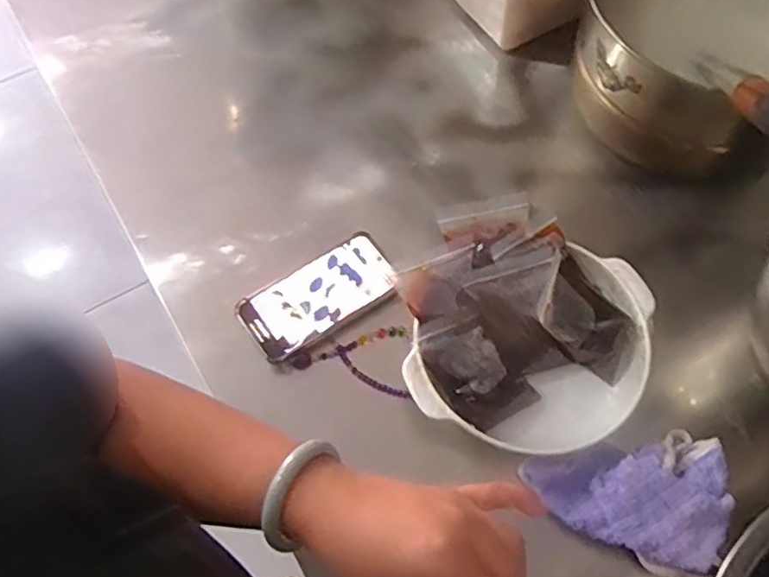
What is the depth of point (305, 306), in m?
0.639
